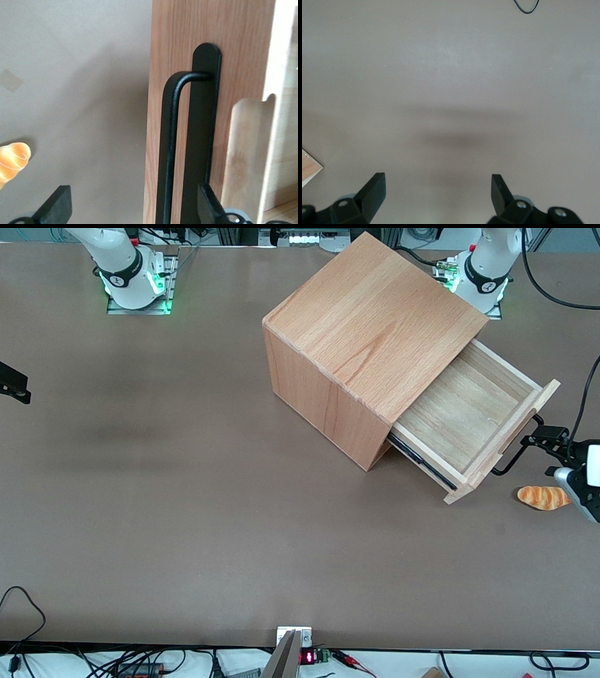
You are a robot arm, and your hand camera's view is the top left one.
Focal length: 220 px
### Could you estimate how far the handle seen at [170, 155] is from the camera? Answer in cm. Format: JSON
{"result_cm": 16.0}

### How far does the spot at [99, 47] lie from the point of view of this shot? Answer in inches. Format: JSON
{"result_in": 14.8}

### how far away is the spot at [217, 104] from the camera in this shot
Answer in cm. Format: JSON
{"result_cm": 16.0}

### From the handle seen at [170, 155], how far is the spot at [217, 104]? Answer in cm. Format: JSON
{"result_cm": 5.2}

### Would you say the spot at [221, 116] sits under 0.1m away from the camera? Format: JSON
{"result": false}

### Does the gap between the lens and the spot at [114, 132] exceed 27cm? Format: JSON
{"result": true}

